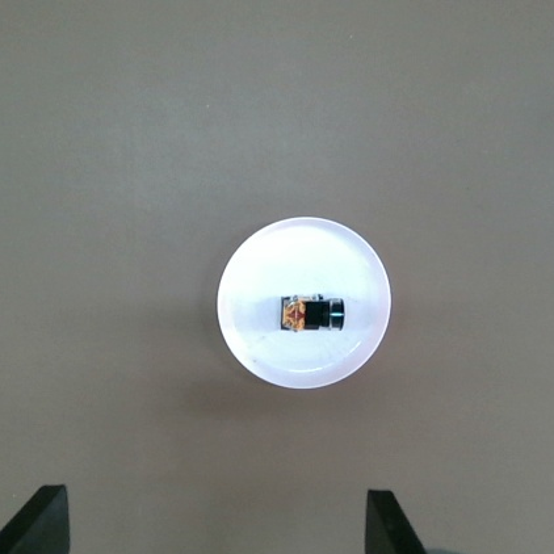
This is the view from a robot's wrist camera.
In reality, the plate at pixel [302, 255] is 186 millimeters wide.
The plate at pixel [302, 255] sits 548 millimeters from the camera.
